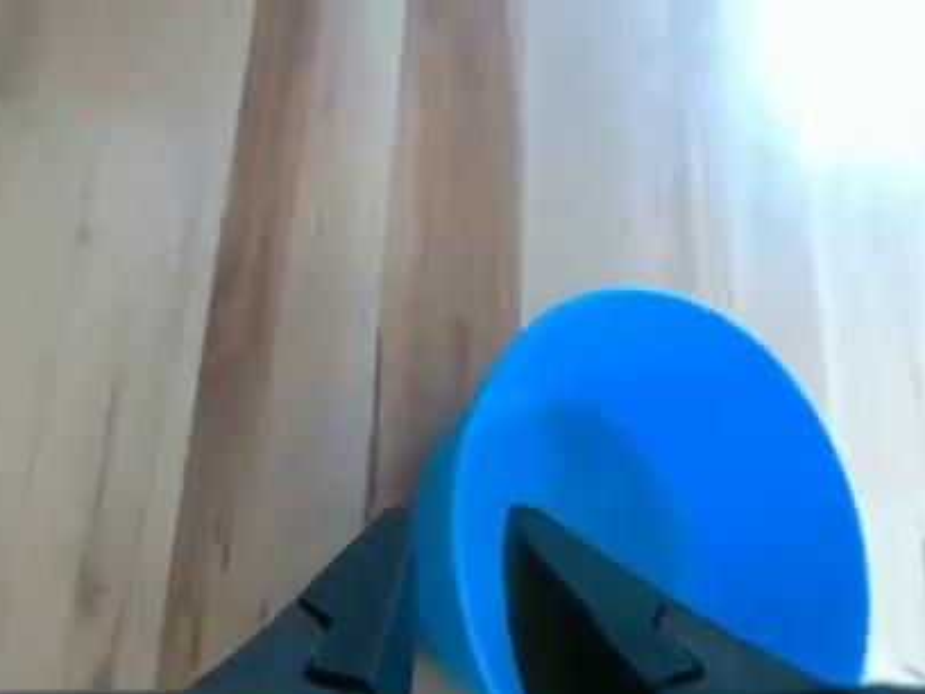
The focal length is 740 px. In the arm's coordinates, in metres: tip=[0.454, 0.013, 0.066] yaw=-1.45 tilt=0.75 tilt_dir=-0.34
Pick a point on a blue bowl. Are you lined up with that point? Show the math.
Blue bowl: pixel (642, 429)
Where the gripper would land if it went straight down: (327, 572)
Offset right in the image ≈ 0.077 m
Offset up in the image ≈ 0.038 m
Image right, in the arm's axes = (cos(yaw), sin(yaw)) = (cos(-1.45), sin(-1.45)) = (0.121, -0.993)
Image up, in the arm's axes = (-sin(yaw), cos(yaw)) = (0.993, 0.121)
Move = offset right × image right + offset up × image up = 0.077 × (0.121, -0.993) + 0.038 × (0.993, 0.121) = (0.047, -0.072) m
Goal = tip + move = (0.454, 0.013) + (0.047, -0.072) = (0.501, -0.059) m
Length of the move = √(0.047² + (-0.072)²) = 0.086 m
Lined up (within 0.02 m)? 0.086 ≥ 0.02, so no
